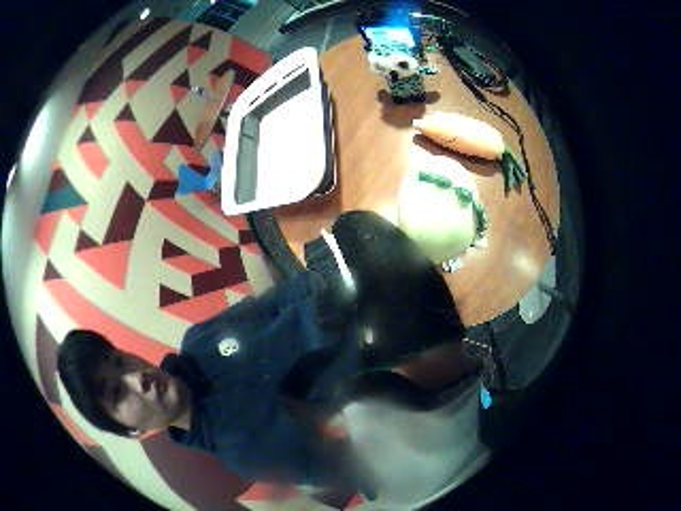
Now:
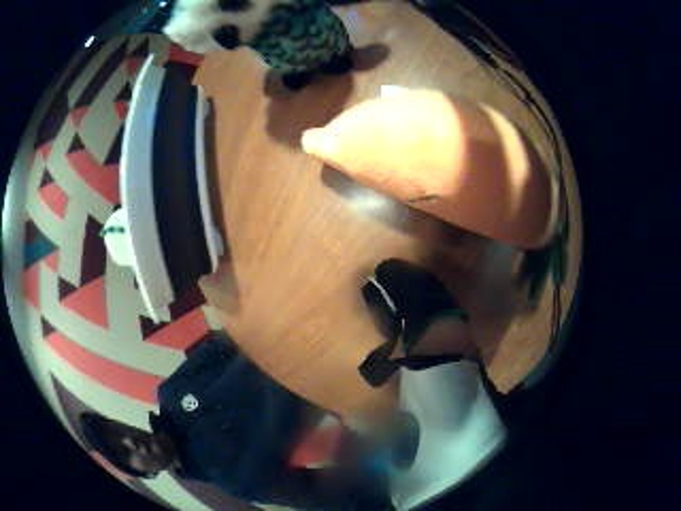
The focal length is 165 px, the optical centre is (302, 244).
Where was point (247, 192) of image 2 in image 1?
[366, 147]
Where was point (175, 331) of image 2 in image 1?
[195, 304]
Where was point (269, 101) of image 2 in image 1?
[382, 105]
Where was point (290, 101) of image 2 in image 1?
[395, 108]
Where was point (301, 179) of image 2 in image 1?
[403, 142]
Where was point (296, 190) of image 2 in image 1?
[400, 146]
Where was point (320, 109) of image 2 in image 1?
[412, 115]
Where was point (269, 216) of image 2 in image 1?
[381, 158]
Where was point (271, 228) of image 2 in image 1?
[382, 165]
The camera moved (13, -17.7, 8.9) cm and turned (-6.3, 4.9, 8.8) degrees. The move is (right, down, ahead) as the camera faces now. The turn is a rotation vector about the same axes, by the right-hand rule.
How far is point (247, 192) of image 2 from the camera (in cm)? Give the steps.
In image 1: (366, 147)
Lens distortion: too large to triangulate
Estimated depth ≈ 17.8 cm
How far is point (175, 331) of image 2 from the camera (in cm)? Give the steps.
In image 1: (195, 304)
Lens distortion: too large to triangulate
Estimated depth ≈ 97.0 cm
